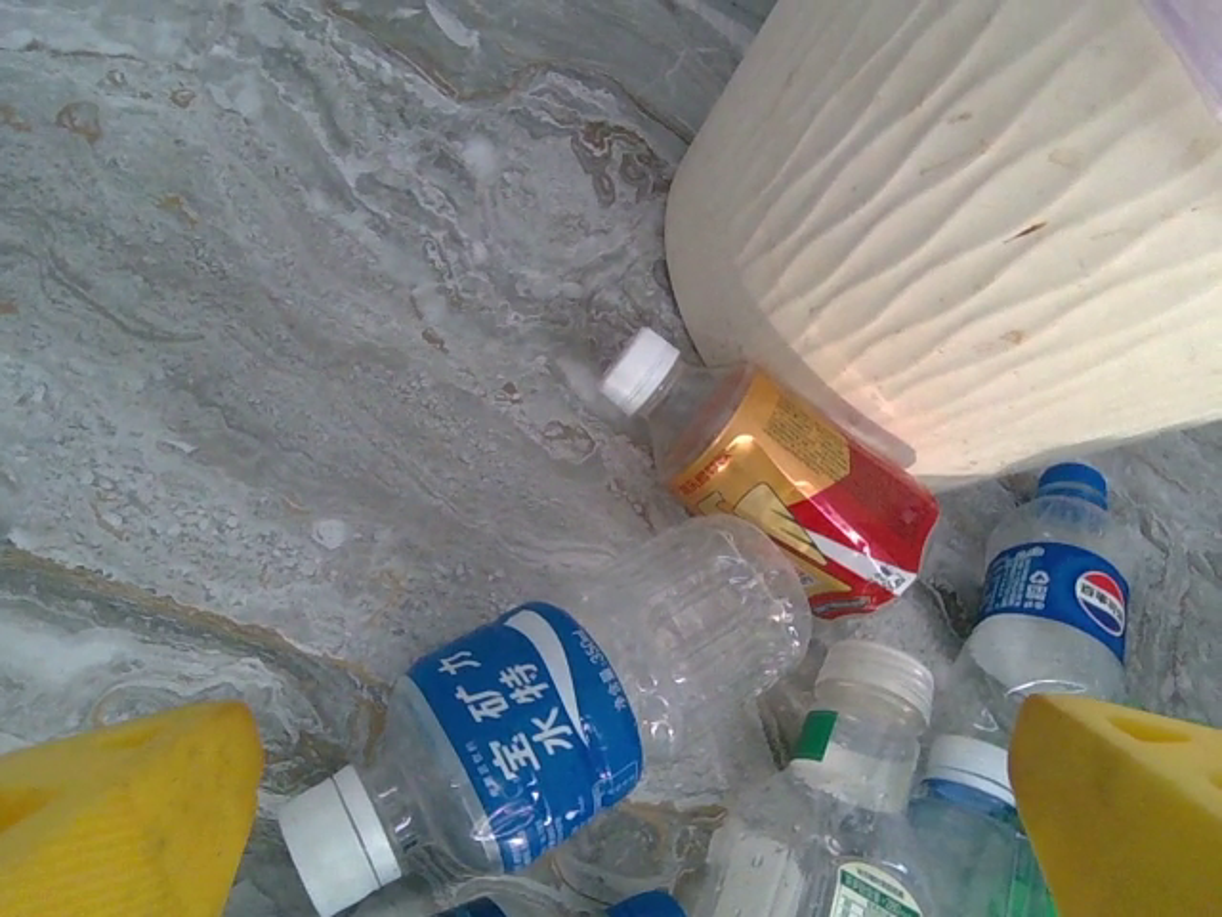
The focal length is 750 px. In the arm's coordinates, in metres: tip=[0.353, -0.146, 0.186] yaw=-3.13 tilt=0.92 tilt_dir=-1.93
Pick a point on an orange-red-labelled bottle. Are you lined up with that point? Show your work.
Orange-red-labelled bottle: at (793, 488)
Where the gripper would land if it went straight down: (442, 751)
Gap right in the image ≈ 0.113 m
Gap up in the image ≈ 0.087 m
Image right, in the arm's axes = (cos(yaw), sin(yaw)) = (cos(-3.13), sin(-3.13)) = (-1.000, -0.012)
Image up, in the arm's axes = (-sin(yaw), cos(yaw)) = (0.012, -1.000)
Move = gap right × image right + gap up × image up = 0.113 × (-1.000, -0.012) + 0.087 × (0.012, -1.000) = (-0.112, -0.088) m
Target = tip + move = (0.353, -0.146) + (-0.112, -0.088) = (0.241, -0.234) m
Distance to move = √((-0.112)² + (-0.088)²) = 0.142 m
Lined up (within 0.02 m)? 0.142 ≥ 0.02, so no
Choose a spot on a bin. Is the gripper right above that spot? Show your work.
Bin: at (953, 230)
Where the gripper would land if it went straight down: (442, 751)
Gap right in the image ≈ 0.111 m
Gap up in the image ≈ 0.135 m
Image right, in the arm's axes = (cos(yaw), sin(yaw)) = (cos(-3.13), sin(-3.13)) = (-1.000, -0.012)
Image up, in the arm's axes = (-sin(yaw), cos(yaw)) = (0.012, -1.000)
Move = gap right × image right + gap up × image up = 0.111 × (-1.000, -0.012) + 0.135 × (0.012, -1.000) = (-0.109, -0.136) m
Target = tip + move = (0.353, -0.146) + (-0.109, -0.136) = (0.244, -0.282) m
Distance to move = √((-0.109)² + (-0.136)²) = 0.174 m
Lined up (within 0.02 m)? 0.174 ≥ 0.02, so no
